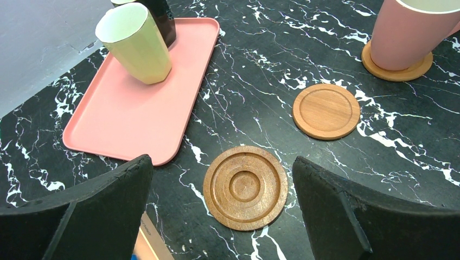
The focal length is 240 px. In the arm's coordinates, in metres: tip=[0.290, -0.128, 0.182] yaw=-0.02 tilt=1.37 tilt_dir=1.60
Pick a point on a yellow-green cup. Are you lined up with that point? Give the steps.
Yellow-green cup: pixel (128, 34)
Where the gripper would land if lowered straight down: (248, 206)
Gap right in the picture ≈ -0.145 m
Gap up in the picture ≈ 0.213 m
Picture right, in the arm's axes = (cos(yaw), sin(yaw)) = (cos(-0.02), sin(-0.02)) = (1.000, -0.020)
Picture up, in the arm's axes = (-sin(yaw), cos(yaw)) = (0.020, 1.000)
Move = gap right × picture right + gap up × picture up = -0.145 × (1.000, -0.020) + 0.213 × (0.020, 1.000) = (-0.141, 0.216) m
Goal = tip + move = (0.290, -0.128) + (-0.141, 0.216) = (0.149, 0.088) m
Distance to move = √((-0.141)² + 0.216²) = 0.258 m
Lined up (within 0.02 m)? 0.258 ≥ 0.02, so no
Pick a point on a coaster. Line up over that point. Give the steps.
Coaster: pixel (244, 185)
Where the gripper would land if lowered straight down: (248, 206)
Gap right in the picture ≈ -0.005 m
Gap up in the picture ≈ 0.027 m
Picture right, in the arm's axes = (cos(yaw), sin(yaw)) = (cos(-0.02), sin(-0.02)) = (1.000, -0.020)
Picture up, in the arm's axes = (-sin(yaw), cos(yaw)) = (0.020, 1.000)
Move = gap right × picture right + gap up × picture up = -0.005 × (1.000, -0.020) + 0.027 × (0.020, 1.000) = (-0.004, 0.027) m
Goal = tip + move = (0.290, -0.128) + (-0.004, 0.027) = (0.286, -0.101) m
Distance to move = √((-0.004)² + 0.027²) = 0.027 m
Lined up before the move (within 0.02 m)? 0.027 ≥ 0.02, so no
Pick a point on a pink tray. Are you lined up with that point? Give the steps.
Pink tray: pixel (128, 122)
Where the gripper would land if lowered straight down: (248, 206)
Gap right in the picture ≈ -0.198 m
Gap up in the picture ≈ 0.145 m
Picture right, in the arm's axes = (cos(yaw), sin(yaw)) = (cos(-0.02), sin(-0.02)) = (1.000, -0.020)
Picture up, in the arm's axes = (-sin(yaw), cos(yaw)) = (0.020, 1.000)
Move = gap right × picture right + gap up × picture up = -0.198 × (1.000, -0.020) + 0.145 × (0.020, 1.000) = (-0.195, 0.149) m
Goal = tip + move = (0.290, -0.128) + (-0.195, 0.149) = (0.095, 0.021) m
Distance to move = √((-0.195)² + 0.149²) = 0.245 m
Lined up (within 0.02 m)? 0.245 ≥ 0.02, so no
